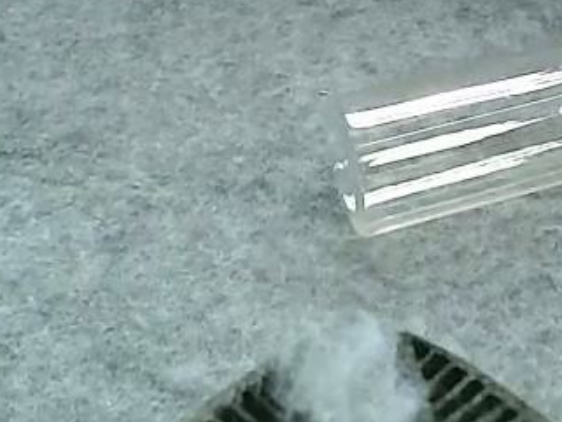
(1) I need to know: is pixel x=506, y=247 nearer the camera than pixel x=396, y=49 is?
Solution: yes
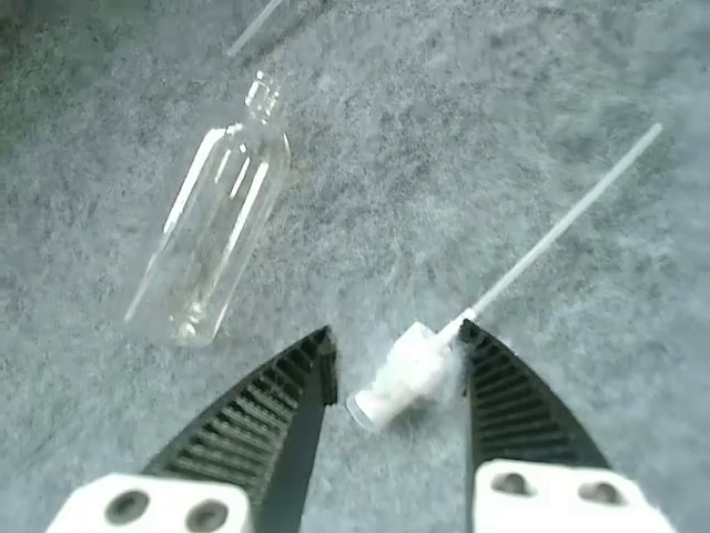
(2) I need to know: is pixel x=631, y=27 nearer the camera than pixel x=170, y=283 is?
Solution: yes
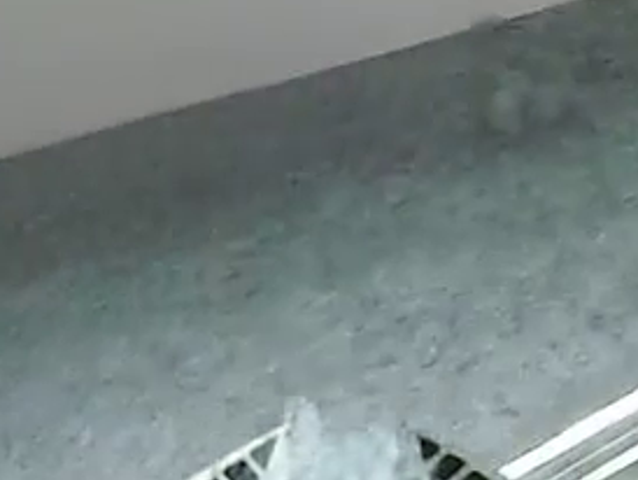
(3) I need to know: is pixel x=57, y=206 nearer the camera than pixel x=527, y=222 is?
Solution: no
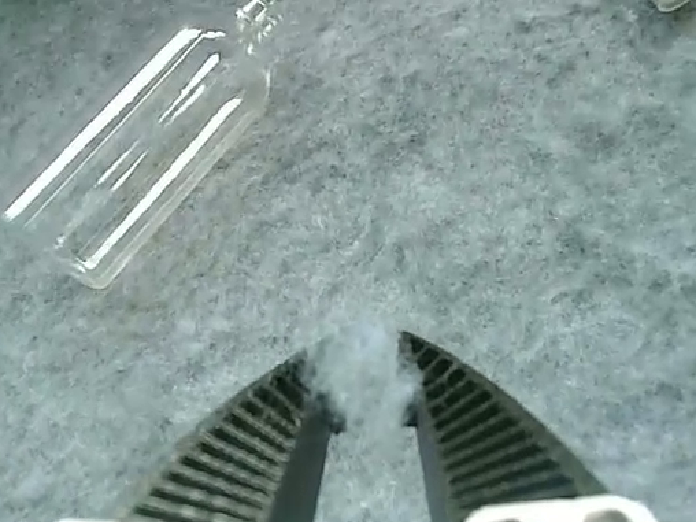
(4) I need to know: is pixel x=665, y=185 nearer the camera than pixel x=122, y=328 is?
Solution: yes
